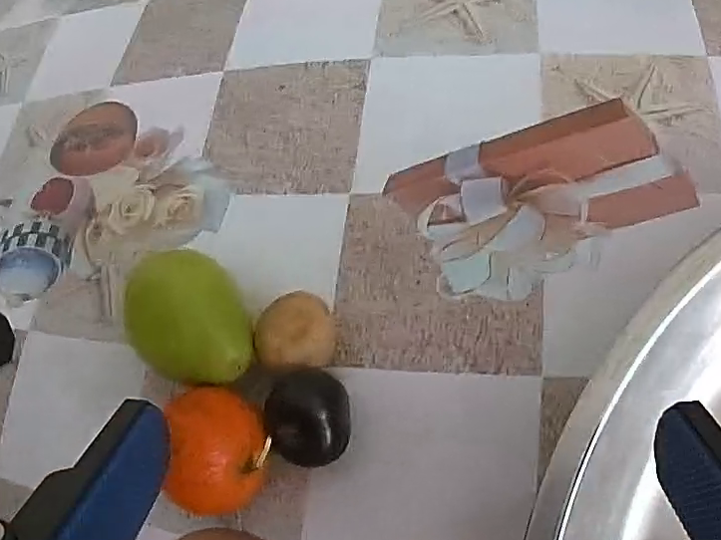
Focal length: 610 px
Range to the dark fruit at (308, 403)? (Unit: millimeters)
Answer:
158
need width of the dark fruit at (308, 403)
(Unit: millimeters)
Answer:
24
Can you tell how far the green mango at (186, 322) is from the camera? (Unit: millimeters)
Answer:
165
